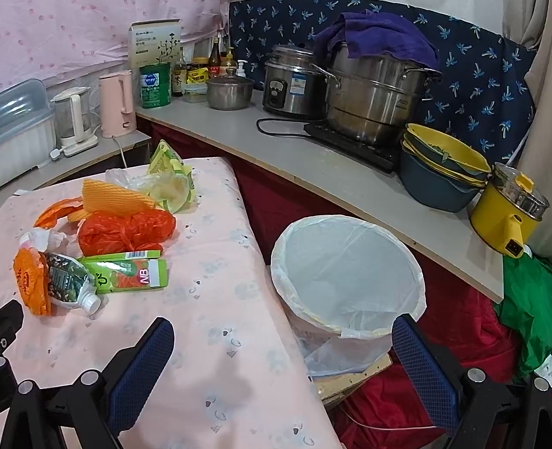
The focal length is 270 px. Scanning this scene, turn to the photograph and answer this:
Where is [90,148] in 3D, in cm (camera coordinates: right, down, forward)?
(-65.9, -28.5, 76.7)

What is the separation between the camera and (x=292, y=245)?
45.6cm

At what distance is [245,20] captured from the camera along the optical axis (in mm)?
1078

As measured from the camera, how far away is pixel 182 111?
2.992 ft

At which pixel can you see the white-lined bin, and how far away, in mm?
(346,274), 550 mm

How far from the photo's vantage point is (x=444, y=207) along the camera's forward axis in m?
0.54

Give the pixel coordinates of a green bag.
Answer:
(530, 305)

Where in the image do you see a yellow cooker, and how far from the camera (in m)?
[509, 209], 0.410 m

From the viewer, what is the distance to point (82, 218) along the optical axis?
1.277 ft

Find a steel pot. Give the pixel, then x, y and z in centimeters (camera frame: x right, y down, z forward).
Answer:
(374, 96), at (24.2, -32.5, 59.1)

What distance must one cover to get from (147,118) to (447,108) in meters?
1.10

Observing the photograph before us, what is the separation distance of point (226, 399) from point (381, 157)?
61.6 cm

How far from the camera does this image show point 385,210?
51.3 cm

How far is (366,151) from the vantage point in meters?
0.65

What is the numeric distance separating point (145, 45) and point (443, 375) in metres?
1.16

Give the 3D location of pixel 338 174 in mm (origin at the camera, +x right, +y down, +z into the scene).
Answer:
(142, -116, 604)

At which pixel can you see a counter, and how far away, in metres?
[305,161], 0.632 metres

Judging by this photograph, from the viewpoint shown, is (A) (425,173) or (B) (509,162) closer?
(A) (425,173)

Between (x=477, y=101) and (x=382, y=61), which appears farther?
(x=477, y=101)

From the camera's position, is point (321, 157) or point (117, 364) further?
point (321, 157)

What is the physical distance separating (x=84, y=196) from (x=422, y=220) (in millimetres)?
637

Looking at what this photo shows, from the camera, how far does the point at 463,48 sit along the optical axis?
1.966 ft
